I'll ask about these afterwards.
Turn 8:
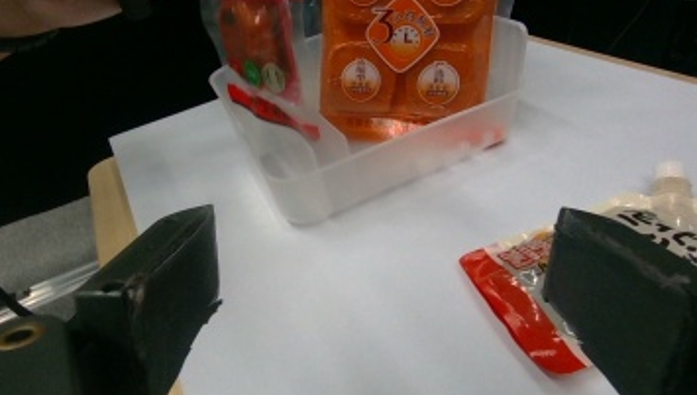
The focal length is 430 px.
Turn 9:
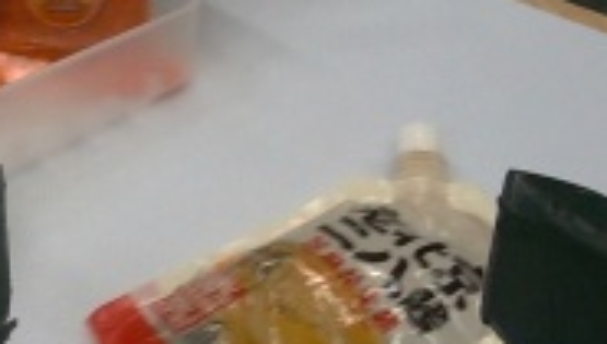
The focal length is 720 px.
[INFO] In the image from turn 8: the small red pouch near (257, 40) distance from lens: 277 mm.
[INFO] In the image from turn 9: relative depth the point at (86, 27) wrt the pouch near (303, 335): 100 mm.
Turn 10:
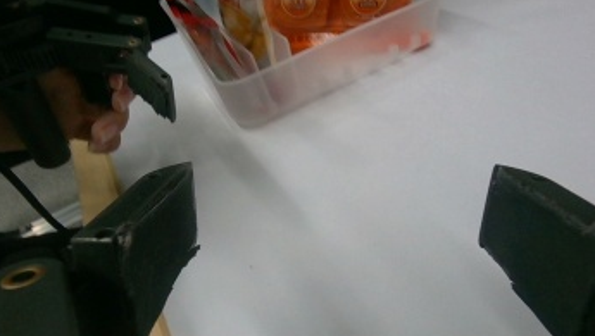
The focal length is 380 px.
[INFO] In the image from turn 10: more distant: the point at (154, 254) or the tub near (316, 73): The tub near (316, 73).
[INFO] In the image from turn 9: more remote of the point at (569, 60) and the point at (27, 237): The point at (569, 60).
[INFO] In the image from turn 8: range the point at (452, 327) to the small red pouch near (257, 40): 214 mm.
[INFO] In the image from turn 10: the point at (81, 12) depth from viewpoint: 214 mm.
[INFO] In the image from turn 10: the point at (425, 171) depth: 248 mm.
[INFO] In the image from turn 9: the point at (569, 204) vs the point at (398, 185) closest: The point at (569, 204).
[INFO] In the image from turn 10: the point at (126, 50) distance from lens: 202 mm.
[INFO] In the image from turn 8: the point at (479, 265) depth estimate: 264 mm.
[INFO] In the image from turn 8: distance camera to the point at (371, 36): 371 mm.
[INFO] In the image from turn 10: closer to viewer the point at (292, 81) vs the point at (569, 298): The point at (569, 298).
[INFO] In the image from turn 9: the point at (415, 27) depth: 414 mm.
